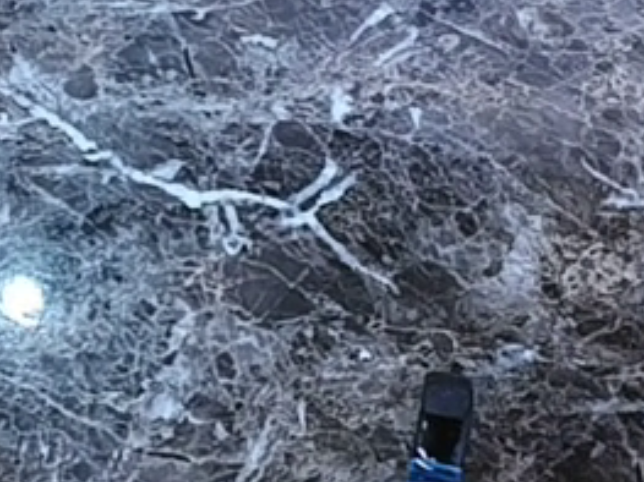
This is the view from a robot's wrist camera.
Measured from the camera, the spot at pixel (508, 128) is 327 mm away.
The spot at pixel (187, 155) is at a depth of 338 mm.
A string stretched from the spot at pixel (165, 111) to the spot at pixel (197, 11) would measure 50 mm.
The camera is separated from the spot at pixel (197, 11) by 356 mm.
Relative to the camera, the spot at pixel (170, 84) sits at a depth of 348 mm.
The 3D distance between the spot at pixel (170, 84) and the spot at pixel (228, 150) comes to 42 mm.
